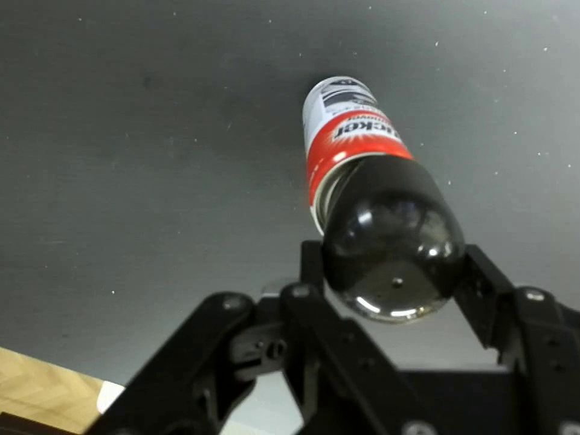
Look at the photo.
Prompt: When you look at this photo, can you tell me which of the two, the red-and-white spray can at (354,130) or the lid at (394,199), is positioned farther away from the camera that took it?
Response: The red-and-white spray can.

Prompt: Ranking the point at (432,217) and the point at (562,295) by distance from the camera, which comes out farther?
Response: The point at (562,295).

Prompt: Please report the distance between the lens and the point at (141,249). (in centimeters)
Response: About 40.2 cm.

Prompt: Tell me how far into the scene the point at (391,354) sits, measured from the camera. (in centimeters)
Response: About 42.3 cm.

